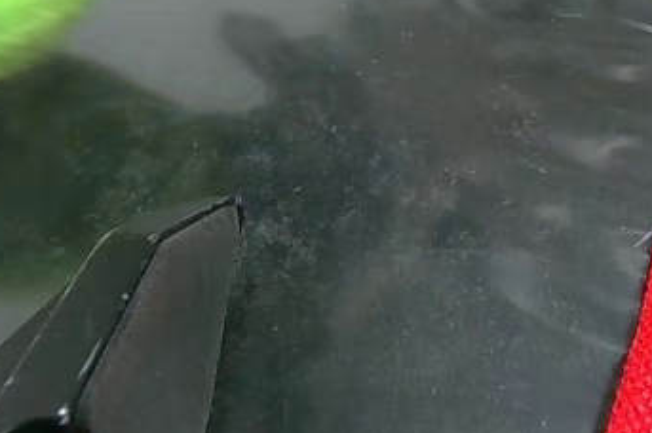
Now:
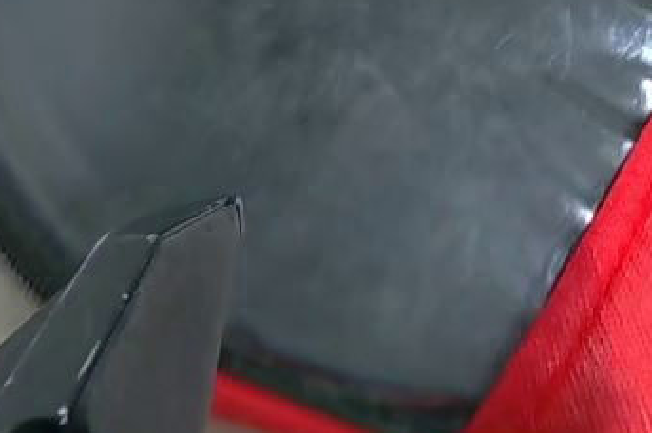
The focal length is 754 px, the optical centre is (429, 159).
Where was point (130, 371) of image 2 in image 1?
on the gripper
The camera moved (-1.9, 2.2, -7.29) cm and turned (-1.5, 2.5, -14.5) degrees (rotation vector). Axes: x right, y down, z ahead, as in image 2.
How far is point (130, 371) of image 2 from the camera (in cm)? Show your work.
In image 1: it moves with the camera, so can't triangulate
Estimated depth: about 6.7 cm
